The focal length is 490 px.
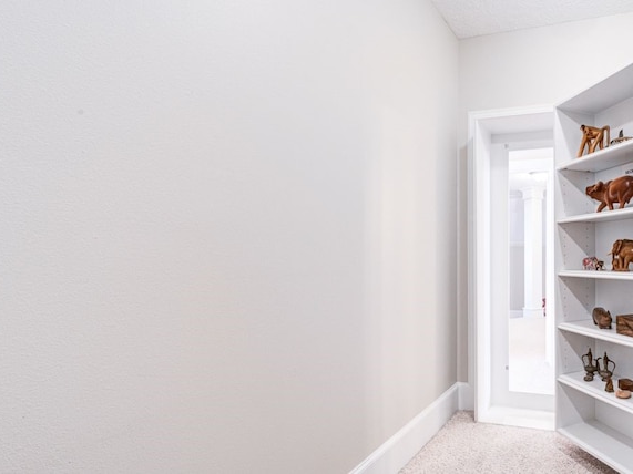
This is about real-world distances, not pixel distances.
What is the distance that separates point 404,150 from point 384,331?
3.09 ft

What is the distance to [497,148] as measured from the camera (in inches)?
135

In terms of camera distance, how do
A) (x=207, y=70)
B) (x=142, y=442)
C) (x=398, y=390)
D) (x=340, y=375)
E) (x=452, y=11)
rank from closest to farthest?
(x=142, y=442) → (x=207, y=70) → (x=340, y=375) → (x=398, y=390) → (x=452, y=11)

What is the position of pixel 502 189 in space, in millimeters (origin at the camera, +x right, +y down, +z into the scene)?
(1283, -325, 3375)

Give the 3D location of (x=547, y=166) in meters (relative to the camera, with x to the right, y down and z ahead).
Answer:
(1.57, -0.48, 3.33)

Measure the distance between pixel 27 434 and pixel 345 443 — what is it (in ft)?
4.29

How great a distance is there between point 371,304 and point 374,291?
56 millimetres

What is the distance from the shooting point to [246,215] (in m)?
1.38

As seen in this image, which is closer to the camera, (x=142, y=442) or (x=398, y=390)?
(x=142, y=442)

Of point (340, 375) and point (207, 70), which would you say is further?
point (340, 375)

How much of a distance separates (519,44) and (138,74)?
3.06 meters

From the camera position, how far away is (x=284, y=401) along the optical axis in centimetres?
154

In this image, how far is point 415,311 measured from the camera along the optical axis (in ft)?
8.67

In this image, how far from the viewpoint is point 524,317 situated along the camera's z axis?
11.0 feet

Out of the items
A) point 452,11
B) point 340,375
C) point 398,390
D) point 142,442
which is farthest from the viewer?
point 452,11

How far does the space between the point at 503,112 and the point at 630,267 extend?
131cm

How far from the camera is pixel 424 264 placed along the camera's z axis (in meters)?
2.80

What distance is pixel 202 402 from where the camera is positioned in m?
1.21

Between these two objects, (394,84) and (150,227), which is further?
(394,84)

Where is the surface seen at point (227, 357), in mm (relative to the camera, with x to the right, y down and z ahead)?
(-236, 320, 1297)

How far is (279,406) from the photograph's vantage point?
152 centimetres

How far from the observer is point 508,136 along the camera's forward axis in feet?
11.2

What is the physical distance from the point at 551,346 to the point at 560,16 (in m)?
2.15
